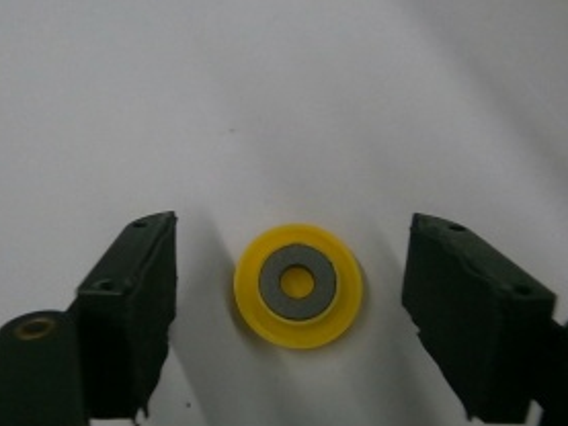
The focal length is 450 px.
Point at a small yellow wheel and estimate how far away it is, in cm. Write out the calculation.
Pixel: (298, 277)
Endpoints: (234, 285), (361, 285)
Size in the image = 361 − 234 = 127 px
Physical size ≈ 3.0 cm
Distance from the camera = focal length × physical size / size in the image = 450 × 3.0 / 127 = 10.6 cm
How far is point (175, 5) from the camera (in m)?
0.15
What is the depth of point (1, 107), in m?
0.14
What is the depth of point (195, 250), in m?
0.12
